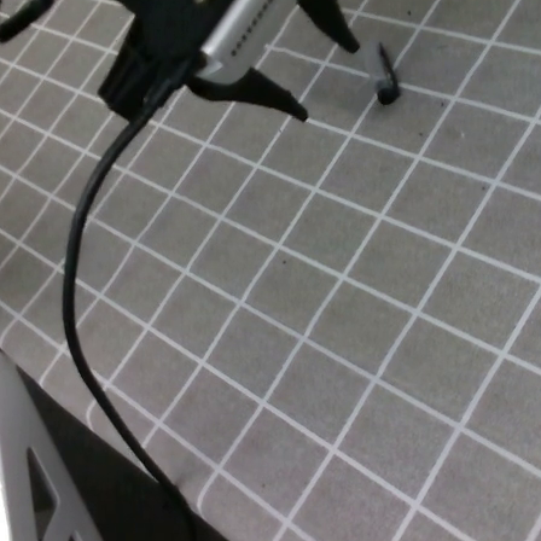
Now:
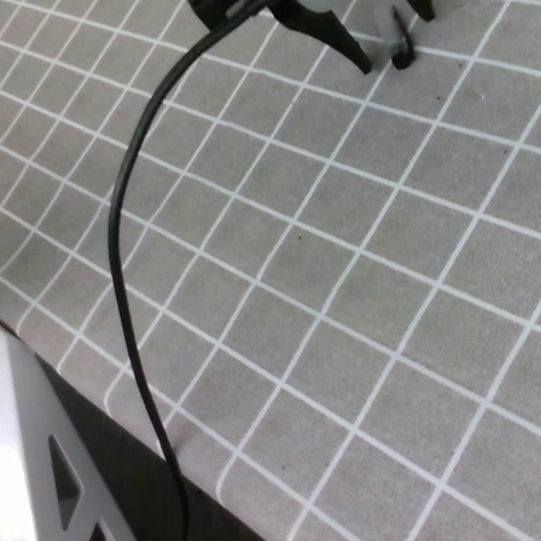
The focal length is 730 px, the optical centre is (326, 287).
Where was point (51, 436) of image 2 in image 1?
[29, 448]
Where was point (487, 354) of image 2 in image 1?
[462, 381]
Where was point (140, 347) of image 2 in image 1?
[123, 364]
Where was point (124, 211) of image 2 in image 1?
[111, 229]
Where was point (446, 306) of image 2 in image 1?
[424, 333]
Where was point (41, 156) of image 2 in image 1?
[28, 170]
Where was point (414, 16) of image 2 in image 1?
[400, 54]
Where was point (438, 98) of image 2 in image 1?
[421, 134]
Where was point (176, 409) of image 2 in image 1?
[159, 426]
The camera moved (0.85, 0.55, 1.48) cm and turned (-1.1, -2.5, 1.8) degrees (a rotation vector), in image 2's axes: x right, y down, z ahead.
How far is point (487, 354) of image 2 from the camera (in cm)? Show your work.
Match in image 1: (462, 381)
Lens distortion: small
With the camera's turn undone = (462, 381) rotated by (1.1, 2.5, -1.8) degrees = (498, 363)
Disparity in x = 498 - 487 = 11 px
Pixels from centre = 498 - 326 = 172 px
Depth = (focal length * move right - pixels from centre * move ahead) / disparity = (730 * 0.85 - 172 * 1.48) / 11 = (620.5 - 254.56) / 11 = 365.94 / 11 = 33.3 cm
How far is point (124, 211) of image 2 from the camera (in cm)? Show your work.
Match in image 1: (111, 229)
Lens distortion: small
With the camera's turn undone = (111, 229) rotated by (1.1, 2.5, -1.8) degrees = (143, 222)
Disparity in x = 143 - 124 = 19 px
Pixels from centre = 143 - 326 = -183 px
Depth = (focal length * move right - pixels from centre * move ahead) / disparity = (730 * 0.85 - (-183) * 1.48) / 19 = (620.5 - (-270.84)) / 19 = 891.34 / 19 = 46.9 cm
